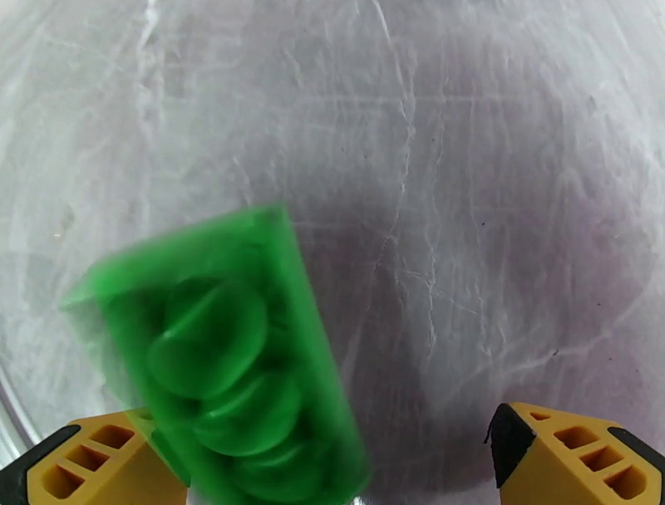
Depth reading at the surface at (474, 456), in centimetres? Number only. 9.5
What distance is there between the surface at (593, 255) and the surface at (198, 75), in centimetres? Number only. 15.9
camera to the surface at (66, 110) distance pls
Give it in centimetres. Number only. 11.0
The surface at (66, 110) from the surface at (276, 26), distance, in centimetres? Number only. 10.5
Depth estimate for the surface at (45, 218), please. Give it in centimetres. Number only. 10.5
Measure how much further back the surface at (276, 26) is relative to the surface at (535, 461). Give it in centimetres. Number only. 4.5
